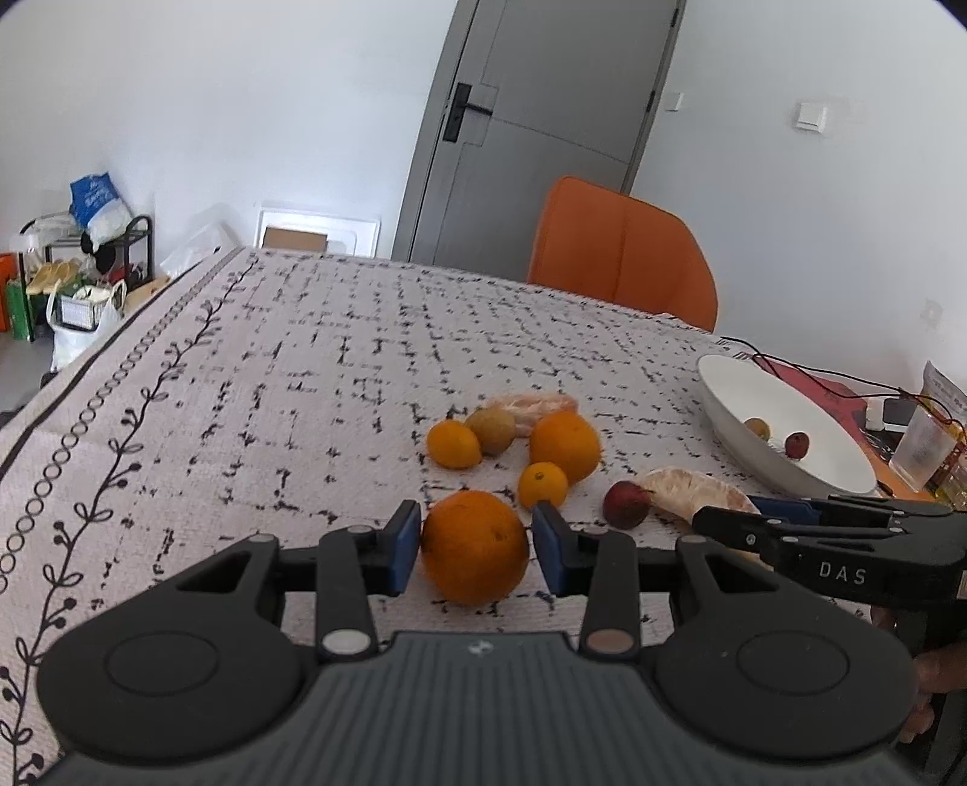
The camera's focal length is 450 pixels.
Moving the large orange @ [475, 547] and the round orange @ [565, 440] only sideways so that one eclipses the other as seen from the camera, which does the eclipsing, the round orange @ [565, 440] or the large orange @ [475, 547]?
Options: the large orange | the round orange
-> the large orange
Imagine walking toward the camera from a point far beyond both objects along its line of sight. Which would you reach second, the round orange @ [565, 440] or the large orange @ [475, 547]?
Options: the round orange | the large orange
-> the large orange
